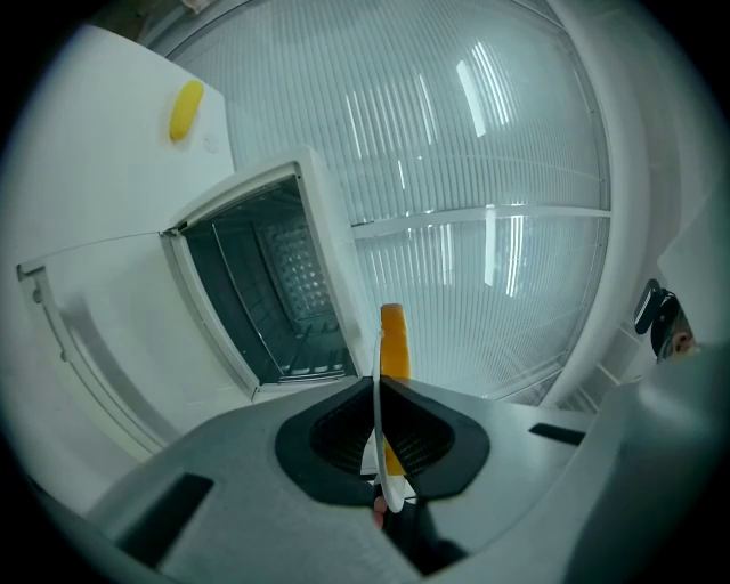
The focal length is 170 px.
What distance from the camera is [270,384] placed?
11.68 inches

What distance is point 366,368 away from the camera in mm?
271

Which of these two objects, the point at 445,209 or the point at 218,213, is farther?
the point at 445,209

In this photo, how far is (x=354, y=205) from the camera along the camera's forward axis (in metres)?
0.417

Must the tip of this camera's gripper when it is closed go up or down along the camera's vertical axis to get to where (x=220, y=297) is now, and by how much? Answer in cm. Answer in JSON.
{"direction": "up", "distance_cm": 4.3}

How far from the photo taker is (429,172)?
38.3cm

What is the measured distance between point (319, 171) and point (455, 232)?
422 mm

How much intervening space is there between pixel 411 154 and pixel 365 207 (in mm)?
182

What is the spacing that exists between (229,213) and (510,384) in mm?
1411

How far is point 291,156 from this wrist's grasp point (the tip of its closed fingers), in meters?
0.220

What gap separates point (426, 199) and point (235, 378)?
1.980ft

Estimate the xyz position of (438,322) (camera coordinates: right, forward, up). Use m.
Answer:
(0.245, 0.581, -0.110)

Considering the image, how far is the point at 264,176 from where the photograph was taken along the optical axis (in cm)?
15.6

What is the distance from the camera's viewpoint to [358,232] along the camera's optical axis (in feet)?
1.438

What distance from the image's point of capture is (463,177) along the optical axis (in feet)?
1.266

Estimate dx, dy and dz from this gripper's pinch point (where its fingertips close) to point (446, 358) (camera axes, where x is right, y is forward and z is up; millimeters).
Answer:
(314, 548, -229)

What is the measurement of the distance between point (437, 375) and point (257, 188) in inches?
33.66

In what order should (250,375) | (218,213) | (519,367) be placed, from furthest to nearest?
(519,367), (250,375), (218,213)

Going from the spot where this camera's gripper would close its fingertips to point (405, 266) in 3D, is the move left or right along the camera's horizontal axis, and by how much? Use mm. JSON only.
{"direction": "right", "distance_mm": 97}

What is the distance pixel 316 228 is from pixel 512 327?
2.760 ft

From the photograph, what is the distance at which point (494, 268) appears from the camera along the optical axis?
503mm

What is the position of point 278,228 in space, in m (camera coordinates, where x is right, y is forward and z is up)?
(-0.228, 0.391, 0.158)

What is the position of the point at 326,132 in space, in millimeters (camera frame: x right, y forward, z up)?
(-106, 332, 395)

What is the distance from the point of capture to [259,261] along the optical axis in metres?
0.384

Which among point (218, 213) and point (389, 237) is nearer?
point (218, 213)

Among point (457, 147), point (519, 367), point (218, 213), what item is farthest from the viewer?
point (519, 367)
